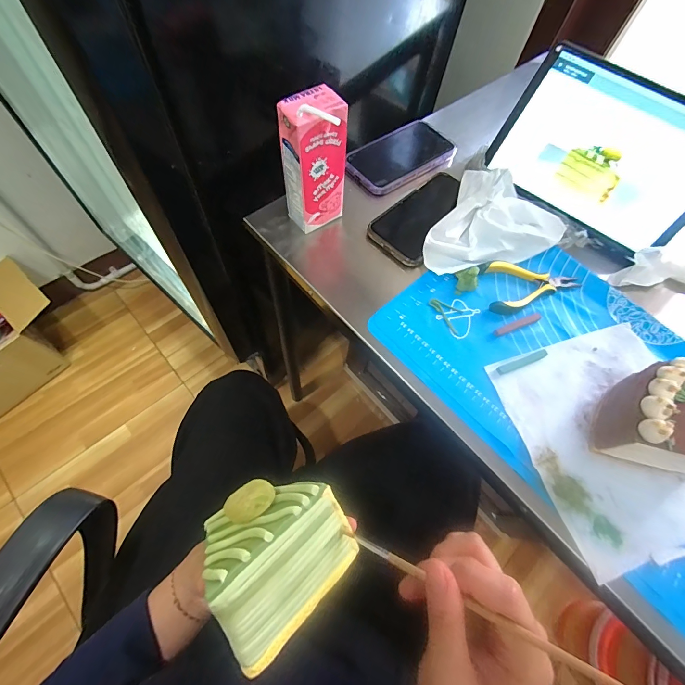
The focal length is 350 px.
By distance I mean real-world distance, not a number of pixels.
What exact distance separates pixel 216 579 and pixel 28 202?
117.8 centimetres

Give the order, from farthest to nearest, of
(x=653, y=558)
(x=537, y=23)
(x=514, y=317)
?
(x=537, y=23)
(x=514, y=317)
(x=653, y=558)

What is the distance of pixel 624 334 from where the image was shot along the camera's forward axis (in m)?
0.382

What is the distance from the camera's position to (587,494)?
30.8 centimetres

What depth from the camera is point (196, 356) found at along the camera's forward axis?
1.127 metres

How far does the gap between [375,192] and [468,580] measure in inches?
16.46

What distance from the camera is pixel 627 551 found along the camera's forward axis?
0.290m

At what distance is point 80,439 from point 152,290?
52.1 cm

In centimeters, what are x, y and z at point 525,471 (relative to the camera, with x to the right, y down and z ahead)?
(16.8, 11.8, 31.8)

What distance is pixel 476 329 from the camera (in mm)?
372

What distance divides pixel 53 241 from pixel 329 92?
1100 mm

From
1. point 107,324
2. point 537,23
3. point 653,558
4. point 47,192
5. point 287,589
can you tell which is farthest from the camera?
point 107,324

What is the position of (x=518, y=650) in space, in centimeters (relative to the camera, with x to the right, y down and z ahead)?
(8.1, 14.1, 15.9)

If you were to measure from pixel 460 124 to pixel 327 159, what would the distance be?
323 millimetres

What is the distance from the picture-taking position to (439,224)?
393 mm

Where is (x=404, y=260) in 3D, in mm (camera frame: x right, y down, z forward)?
(72, -96, 402)

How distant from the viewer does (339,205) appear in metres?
0.408

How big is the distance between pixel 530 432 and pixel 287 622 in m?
0.257

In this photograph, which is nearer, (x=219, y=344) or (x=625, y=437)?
(x=625, y=437)

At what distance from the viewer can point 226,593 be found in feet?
0.585

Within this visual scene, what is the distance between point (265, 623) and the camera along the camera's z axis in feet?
0.612

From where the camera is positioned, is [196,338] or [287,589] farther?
[196,338]

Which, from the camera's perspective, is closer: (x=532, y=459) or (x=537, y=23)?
(x=532, y=459)
